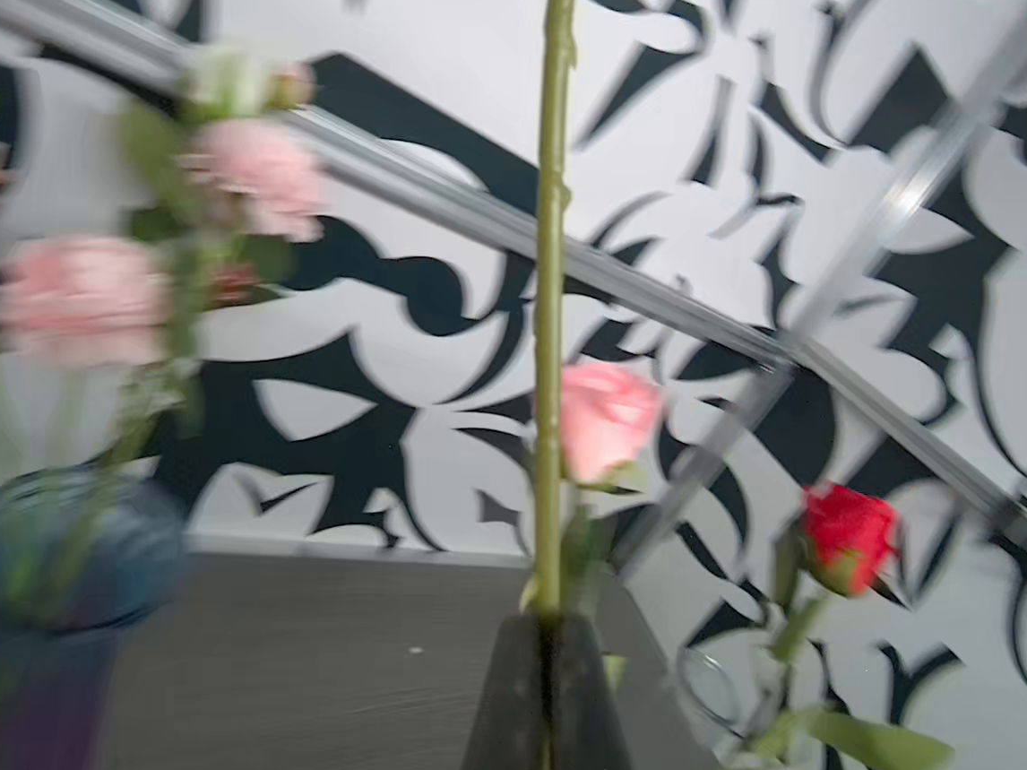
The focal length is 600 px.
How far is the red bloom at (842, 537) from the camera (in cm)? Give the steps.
Real size ≈ 5.5 cm
Edges: (825, 587), (858, 494)
Size in pixels = sqrt((858 - 825)^2 + (587 - 494)^2) = 99 px
Depth = focal length * real size / size in pixels = 600 * 5.5 / 99 = 33.3 cm
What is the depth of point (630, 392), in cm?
27.8
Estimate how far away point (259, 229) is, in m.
0.347
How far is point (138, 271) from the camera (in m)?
0.297
